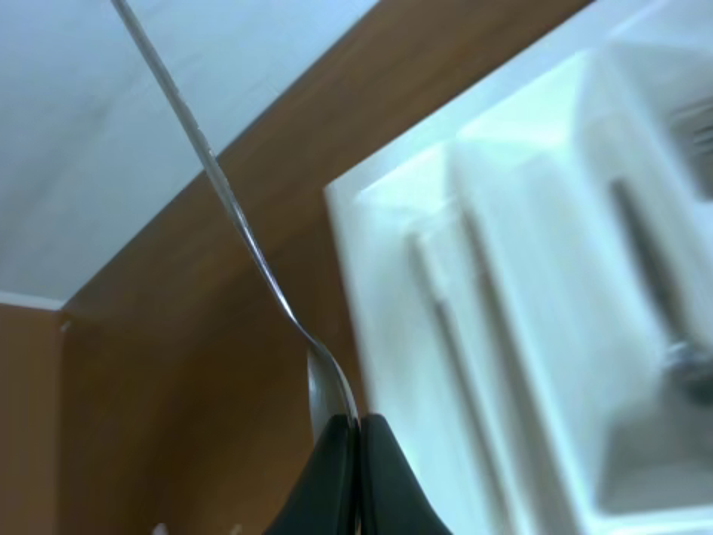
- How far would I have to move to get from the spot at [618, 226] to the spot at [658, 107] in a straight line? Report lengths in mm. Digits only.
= 62
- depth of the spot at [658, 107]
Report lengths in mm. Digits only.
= 240
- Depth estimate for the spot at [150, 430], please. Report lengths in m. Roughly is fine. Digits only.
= 0.51
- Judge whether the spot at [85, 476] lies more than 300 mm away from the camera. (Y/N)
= Y
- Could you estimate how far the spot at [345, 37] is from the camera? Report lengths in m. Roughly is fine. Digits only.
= 0.43
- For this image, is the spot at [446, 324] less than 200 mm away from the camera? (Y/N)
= N
